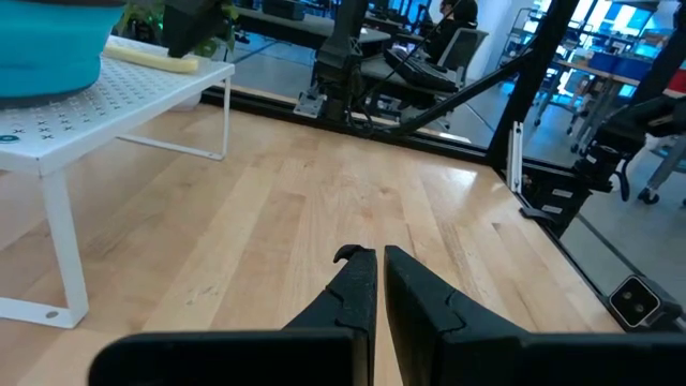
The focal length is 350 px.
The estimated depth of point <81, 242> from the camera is thirty-one centimetres.
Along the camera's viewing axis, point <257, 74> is three hundred twenty-six centimetres out.
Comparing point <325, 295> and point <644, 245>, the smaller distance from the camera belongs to point <325, 295>.
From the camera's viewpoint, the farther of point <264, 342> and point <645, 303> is point <645, 303>.
